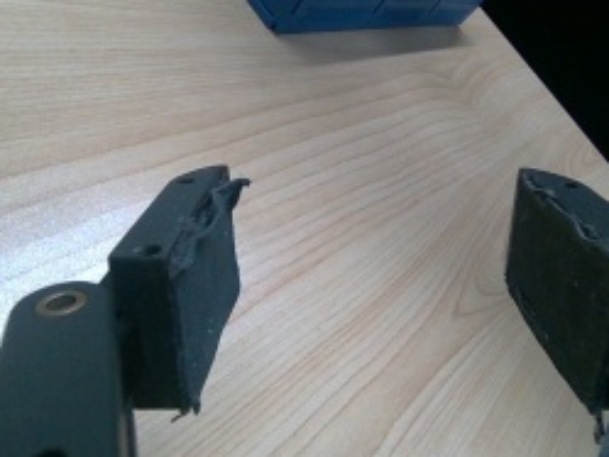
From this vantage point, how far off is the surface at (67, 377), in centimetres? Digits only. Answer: 6.3
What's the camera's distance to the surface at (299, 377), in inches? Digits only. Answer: 7.4
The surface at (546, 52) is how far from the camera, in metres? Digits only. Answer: 0.621
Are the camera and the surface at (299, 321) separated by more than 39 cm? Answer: No
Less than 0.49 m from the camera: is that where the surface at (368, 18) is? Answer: Yes
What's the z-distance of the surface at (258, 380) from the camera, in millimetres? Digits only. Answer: 178
